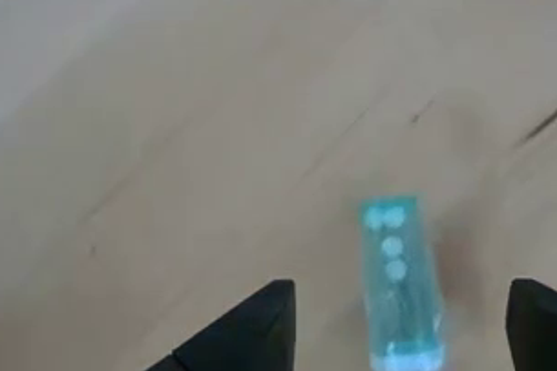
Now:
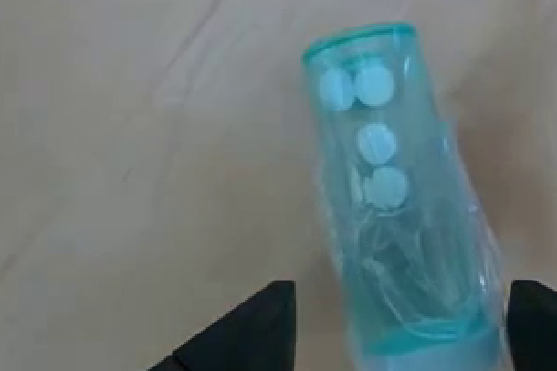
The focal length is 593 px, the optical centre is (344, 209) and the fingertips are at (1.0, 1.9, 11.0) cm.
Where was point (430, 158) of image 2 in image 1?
[418, 257]
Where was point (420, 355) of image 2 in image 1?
[407, 357]
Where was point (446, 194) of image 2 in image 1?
[426, 276]
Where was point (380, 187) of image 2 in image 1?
[392, 269]
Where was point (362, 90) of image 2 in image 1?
[387, 219]
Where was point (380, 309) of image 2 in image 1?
[388, 333]
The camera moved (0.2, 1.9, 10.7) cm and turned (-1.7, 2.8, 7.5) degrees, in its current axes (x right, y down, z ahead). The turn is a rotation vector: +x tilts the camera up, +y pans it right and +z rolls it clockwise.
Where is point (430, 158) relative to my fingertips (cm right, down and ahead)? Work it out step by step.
Match in image 1: (418, 257)
Lens distortion: small
With the camera's turn undone = (418, 257) rotated by (1.7, -2.8, -7.5) degrees = (393, 231)
Shift in y = 231 - 158 = 73 px
Pixels from centre = 231 - 209 = 22 px
Depth = (focal length * move down - pixels from centre * move ahead) / shift = (593 * 1.9 - 22 * 10.7) / 73 = (1126.7 - 235.4) / 73 = 891.3 / 73 = 12.2 cm
Right of the camera = (x - centre x) * depth / focal length = (430 - 344) * 12.2 / 593 = 1.8 cm
Down from the camera = (y - centre y) * depth / focal length = (158 - 209) * 12.2 / 593 = -1.0 cm
Offset = (right, down, depth) - fingertips = (1.8, -1.0, 12.2) - (1.0, 1.9, 11.0) = (0.8, -2.9, 1.2) cm
Is that point where the fingertips would close? no
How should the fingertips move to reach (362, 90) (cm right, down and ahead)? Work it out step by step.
Match in image 1: (387, 219)
Lens distortion: small
With the camera's turn undone = (387, 219) rotated by (1.7, -2.8, -7.5) degrees = (358, 198)
Shift in y = 198 - 90 = 108 px
Pixels from centre = 198 - 209 = -11 px
Depth = (focal length * move down - pixels from centre * move ahead) / shift = (593 * 1.9 - (-11) * 10.7) / 108 = (1126.7 - (-117.7)) / 108 = 1244.4 / 108 = 11.5 cm
Right of the camera = (x - centre x) * depth / focal length = (362 - 344) * 11.5 / 593 = 0.3 cm
Down from the camera = (y - centre y) * depth / focal length = (90 - 209) * 11.5 / 593 = -2.3 cm
Offset = (right, down, depth) - fingertips = (0.3, -2.3, 11.5) - (1.0, 1.9, 11.0) = (-0.7, -4.2, 0.5) cm
Is that point where the fingertips would close? no
